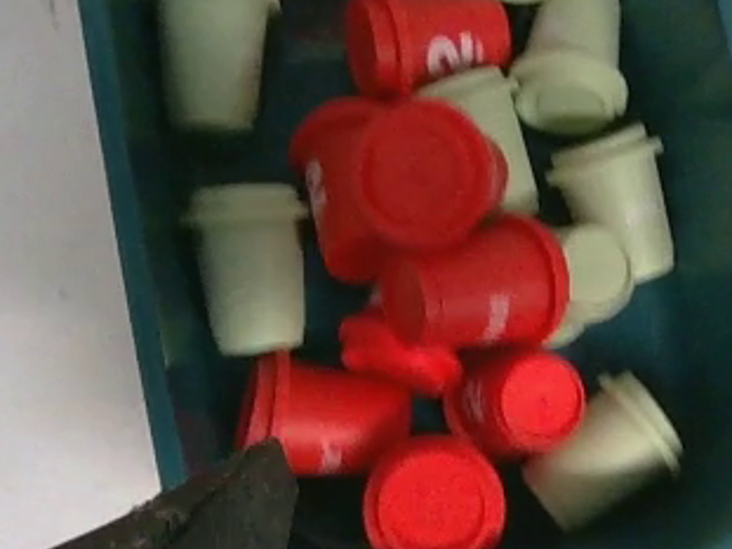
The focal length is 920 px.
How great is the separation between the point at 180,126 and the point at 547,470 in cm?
14.4

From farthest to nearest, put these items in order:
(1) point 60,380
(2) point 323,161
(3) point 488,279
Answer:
(1) point 60,380, (2) point 323,161, (3) point 488,279

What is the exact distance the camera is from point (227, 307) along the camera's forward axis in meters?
0.26

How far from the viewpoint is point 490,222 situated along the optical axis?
0.25 meters

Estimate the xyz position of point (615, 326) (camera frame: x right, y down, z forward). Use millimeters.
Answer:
(79, 16, 287)

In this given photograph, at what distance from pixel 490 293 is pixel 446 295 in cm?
1.2

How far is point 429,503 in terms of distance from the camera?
0.23 metres

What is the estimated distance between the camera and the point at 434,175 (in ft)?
0.74

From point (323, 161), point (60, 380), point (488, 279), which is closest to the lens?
point (488, 279)

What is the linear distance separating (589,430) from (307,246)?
0.10 m

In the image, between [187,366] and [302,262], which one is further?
[302,262]

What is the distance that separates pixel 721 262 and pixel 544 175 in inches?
2.51

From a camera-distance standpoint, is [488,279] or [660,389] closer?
[488,279]

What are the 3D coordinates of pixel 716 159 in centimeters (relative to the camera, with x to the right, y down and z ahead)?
(9.9, -3.3, 25.2)

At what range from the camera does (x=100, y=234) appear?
0.938 ft

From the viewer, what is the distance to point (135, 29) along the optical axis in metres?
0.26

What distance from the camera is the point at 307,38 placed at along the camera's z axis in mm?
296

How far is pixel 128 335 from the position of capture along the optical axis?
0.28 meters

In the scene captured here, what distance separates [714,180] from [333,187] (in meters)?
0.11

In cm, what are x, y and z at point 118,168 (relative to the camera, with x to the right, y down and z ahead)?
(-5.5, -2.4, 22.3)

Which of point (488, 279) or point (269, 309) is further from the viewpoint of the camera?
point (269, 309)

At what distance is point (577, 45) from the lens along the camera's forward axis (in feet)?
0.89

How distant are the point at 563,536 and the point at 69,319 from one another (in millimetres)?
156
